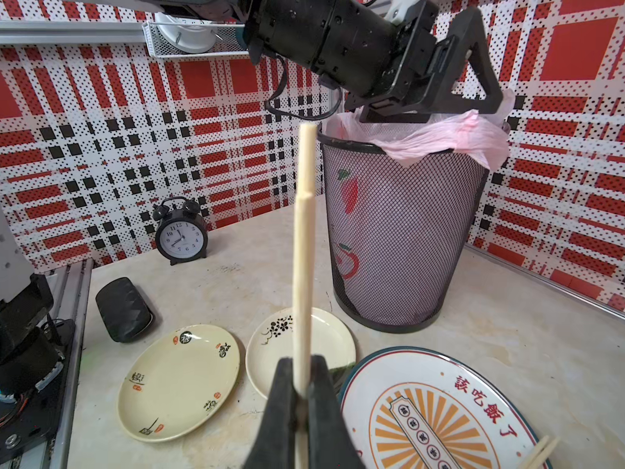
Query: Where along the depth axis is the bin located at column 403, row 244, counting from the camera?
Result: approximately 337 millimetres
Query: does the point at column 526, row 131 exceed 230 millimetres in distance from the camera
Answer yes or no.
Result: yes
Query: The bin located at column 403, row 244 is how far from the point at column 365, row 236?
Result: approximately 47 millimetres
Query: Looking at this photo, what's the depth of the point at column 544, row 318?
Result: approximately 434 millimetres
